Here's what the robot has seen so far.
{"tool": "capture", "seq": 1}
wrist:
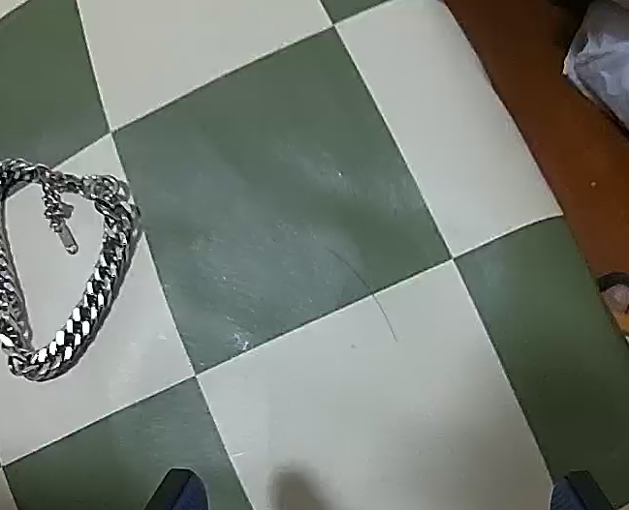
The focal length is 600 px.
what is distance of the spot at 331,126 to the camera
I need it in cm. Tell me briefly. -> Approximately 16.9 centimetres.
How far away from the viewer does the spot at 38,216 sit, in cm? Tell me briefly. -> Maybe 17.9 centimetres.
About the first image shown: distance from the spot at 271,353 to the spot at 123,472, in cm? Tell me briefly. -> Around 5.7 centimetres, point to point.
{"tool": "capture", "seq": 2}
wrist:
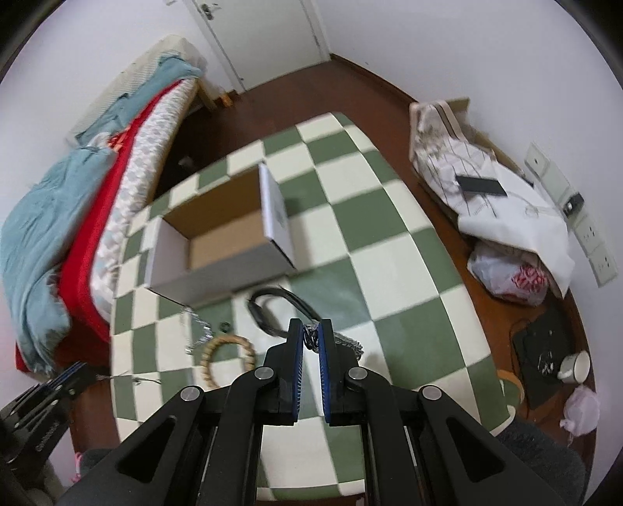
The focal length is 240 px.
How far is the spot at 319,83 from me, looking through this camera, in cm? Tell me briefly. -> About 143.6 centimetres from the camera.
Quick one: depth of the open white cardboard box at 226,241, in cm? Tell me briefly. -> 33.5 centimetres from the camera.
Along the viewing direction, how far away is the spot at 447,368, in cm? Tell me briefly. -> Around 19.0 centimetres.
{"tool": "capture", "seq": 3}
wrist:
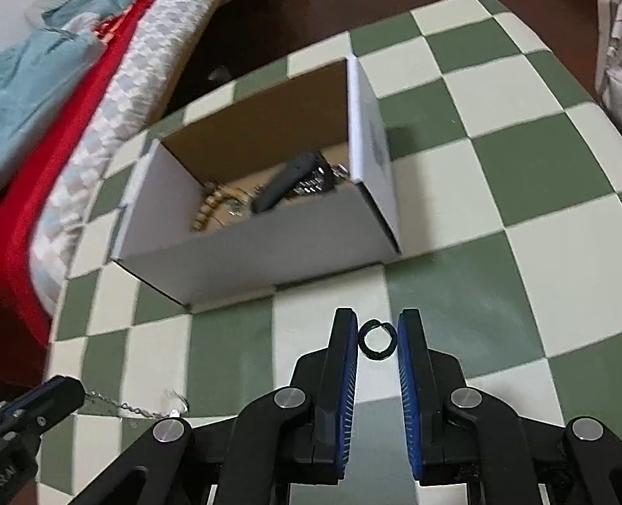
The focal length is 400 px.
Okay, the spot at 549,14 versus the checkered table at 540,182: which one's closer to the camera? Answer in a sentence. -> It looks like the checkered table at 540,182 is nearer.
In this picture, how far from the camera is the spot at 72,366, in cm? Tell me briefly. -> Approximately 34.0 centimetres.
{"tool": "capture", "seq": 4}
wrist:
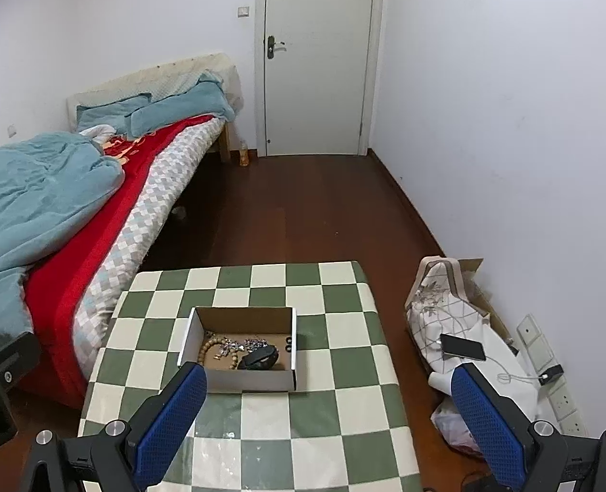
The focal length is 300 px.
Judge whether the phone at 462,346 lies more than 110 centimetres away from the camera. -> no
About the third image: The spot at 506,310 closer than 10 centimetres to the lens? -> no
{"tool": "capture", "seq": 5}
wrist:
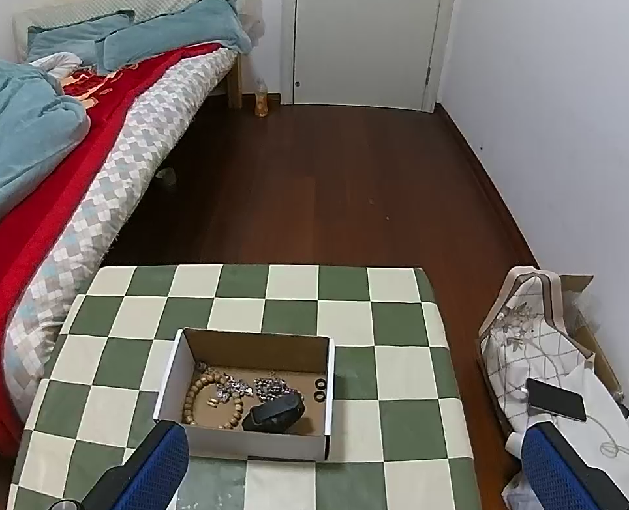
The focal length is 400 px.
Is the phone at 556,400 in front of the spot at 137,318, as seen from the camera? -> no
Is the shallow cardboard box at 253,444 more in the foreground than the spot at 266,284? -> yes
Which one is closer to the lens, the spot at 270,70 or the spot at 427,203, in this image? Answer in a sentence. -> The spot at 427,203 is closest.
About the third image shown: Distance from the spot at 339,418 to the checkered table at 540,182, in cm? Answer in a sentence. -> It comes to 20.5 centimetres.
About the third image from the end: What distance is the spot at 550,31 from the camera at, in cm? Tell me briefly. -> 87.7 centimetres or so.
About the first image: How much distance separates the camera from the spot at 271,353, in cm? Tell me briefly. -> Maybe 15.8 centimetres.
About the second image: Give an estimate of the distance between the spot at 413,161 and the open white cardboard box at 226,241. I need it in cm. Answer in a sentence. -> That's roughly 64.8 centimetres.
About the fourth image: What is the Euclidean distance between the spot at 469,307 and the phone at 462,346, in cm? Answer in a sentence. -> They're about 19.4 centimetres apart.
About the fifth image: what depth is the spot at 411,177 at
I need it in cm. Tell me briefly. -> Estimated at 175.5 centimetres.
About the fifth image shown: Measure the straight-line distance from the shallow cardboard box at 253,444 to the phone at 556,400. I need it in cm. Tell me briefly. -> roughly 66.6 centimetres
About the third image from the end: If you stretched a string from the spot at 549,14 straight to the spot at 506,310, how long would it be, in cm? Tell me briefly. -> Around 123.9 centimetres.
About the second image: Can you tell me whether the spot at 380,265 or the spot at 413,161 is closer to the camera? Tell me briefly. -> The spot at 380,265, by the look of it.
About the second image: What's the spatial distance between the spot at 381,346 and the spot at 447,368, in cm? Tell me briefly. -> Best guess: 7.4 centimetres.
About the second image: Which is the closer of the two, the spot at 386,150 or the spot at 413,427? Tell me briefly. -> The spot at 413,427, it seems.
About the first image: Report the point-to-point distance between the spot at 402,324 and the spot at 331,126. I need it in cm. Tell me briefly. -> Approximately 6.0 centimetres.
